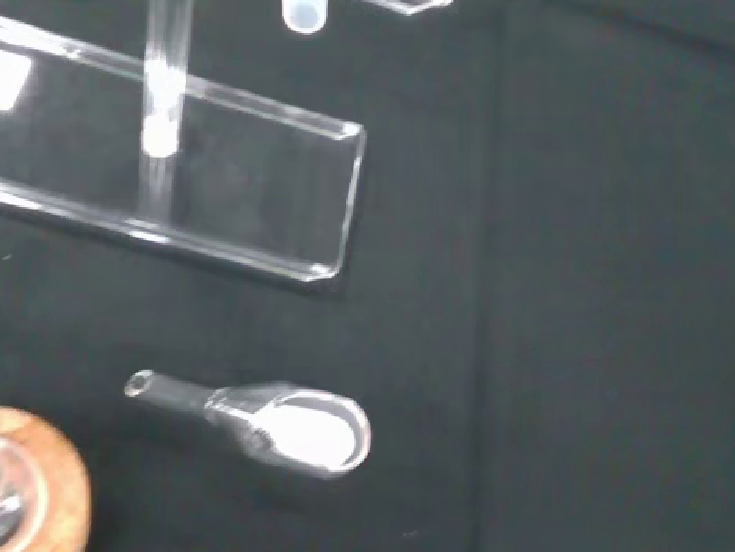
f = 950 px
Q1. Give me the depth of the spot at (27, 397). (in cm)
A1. It's 41.1 cm away.

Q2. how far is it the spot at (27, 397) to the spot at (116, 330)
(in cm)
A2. Roughly 4.8 cm in a straight line.

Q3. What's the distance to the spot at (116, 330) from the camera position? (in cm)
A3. Somewhere near 43.5 cm.

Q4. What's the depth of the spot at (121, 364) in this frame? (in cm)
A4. 42.9 cm.

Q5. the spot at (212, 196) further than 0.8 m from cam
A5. No.

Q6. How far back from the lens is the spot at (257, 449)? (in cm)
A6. About 42.3 cm.

